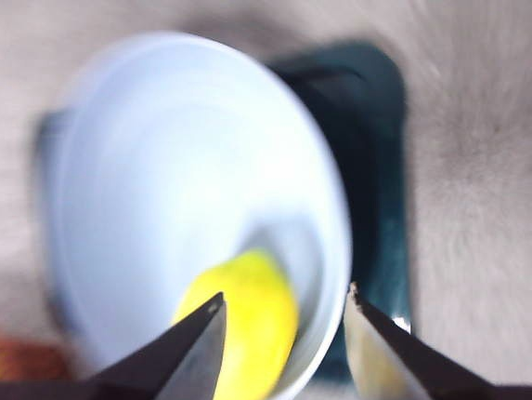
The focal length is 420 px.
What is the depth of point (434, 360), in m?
0.089
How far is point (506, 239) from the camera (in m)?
0.166
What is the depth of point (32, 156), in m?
0.315
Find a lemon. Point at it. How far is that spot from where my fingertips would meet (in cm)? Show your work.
Where the fingertips would meet: pixel (290, 322), depth ≈ 12.3 cm
Lemon: pixel (247, 326), depth ≈ 17.2 cm
Forward = object depth − fingertip depth = 17.2 − 12.3 = 4.9 cm
Right of the fingertips ≈ -1.7 cm
Down from the fingertips ≈ 1.3 cm
Total distance = √(forward² + right² + down²) = √(4.9² + (-1.7)² + 1.3²) = 5.3 cm
